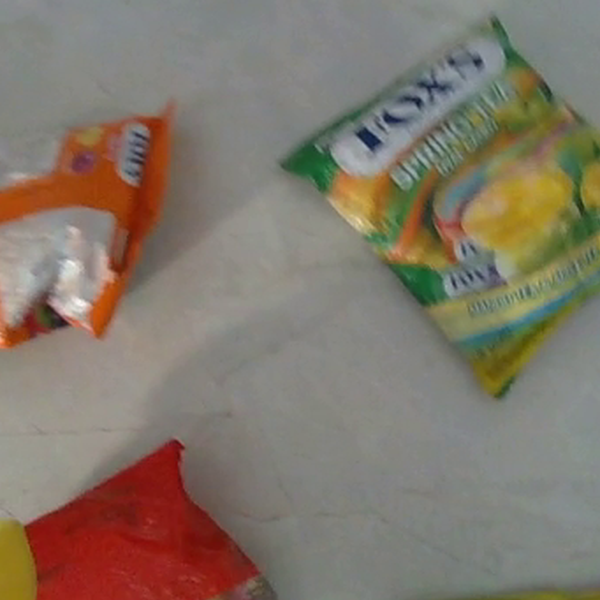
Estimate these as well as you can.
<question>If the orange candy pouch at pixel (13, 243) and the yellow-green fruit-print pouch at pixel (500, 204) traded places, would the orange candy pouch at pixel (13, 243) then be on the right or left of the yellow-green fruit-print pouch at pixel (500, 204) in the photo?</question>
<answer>right</answer>
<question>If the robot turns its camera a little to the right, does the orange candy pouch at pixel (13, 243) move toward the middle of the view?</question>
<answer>no</answer>
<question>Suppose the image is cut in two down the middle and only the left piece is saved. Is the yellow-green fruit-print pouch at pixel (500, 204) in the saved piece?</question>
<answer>no</answer>
